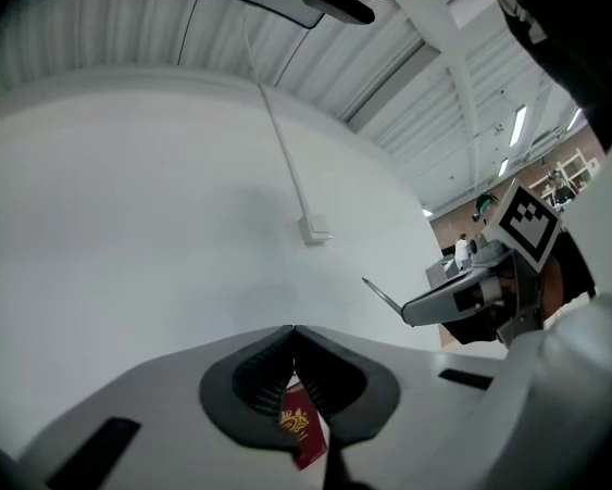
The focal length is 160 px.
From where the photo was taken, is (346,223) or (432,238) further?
(432,238)

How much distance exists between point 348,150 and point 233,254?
1077 millimetres

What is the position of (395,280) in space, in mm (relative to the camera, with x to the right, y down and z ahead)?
(430, 171, 736)

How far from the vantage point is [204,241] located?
32.4 centimetres

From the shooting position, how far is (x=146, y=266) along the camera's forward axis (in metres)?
0.23

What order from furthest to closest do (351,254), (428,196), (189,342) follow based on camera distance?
(428,196) > (351,254) > (189,342)

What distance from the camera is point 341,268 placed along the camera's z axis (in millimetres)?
543

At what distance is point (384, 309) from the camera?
1.996 feet

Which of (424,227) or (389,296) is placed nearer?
(389,296)

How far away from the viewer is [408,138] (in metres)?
1.66

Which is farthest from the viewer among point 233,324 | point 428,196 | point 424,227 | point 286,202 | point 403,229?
point 428,196

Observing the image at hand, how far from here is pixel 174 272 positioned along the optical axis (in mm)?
266

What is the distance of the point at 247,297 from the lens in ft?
1.10

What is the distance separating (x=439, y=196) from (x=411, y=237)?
3.27 meters

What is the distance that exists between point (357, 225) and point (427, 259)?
962 millimetres

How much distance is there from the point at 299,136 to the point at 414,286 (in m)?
1.04

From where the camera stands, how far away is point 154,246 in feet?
0.84

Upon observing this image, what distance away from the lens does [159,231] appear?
27.0 cm

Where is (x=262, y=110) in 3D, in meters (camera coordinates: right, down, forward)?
(-0.205, -0.678, 0.667)

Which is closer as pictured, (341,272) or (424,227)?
(341,272)

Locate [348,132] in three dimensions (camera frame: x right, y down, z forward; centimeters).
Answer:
(38.6, -99.2, 126.8)

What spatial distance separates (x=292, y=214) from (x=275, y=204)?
62mm

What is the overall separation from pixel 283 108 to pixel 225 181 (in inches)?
29.41
